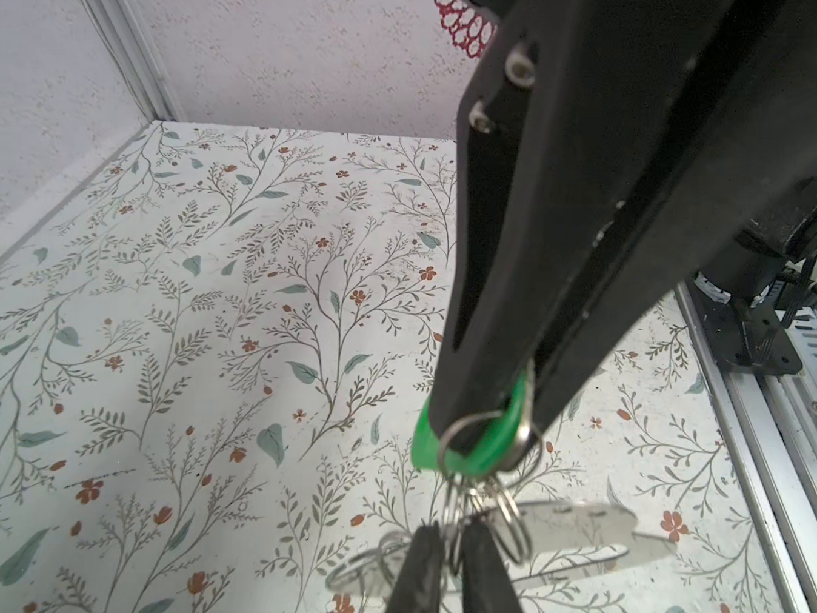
The left/right gap between the gripper fingers and the floral table cover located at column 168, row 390 measures 23.1 centimetres to the left.
The approach depth from the fingertips to the floral table cover is about 21.9 centimetres.
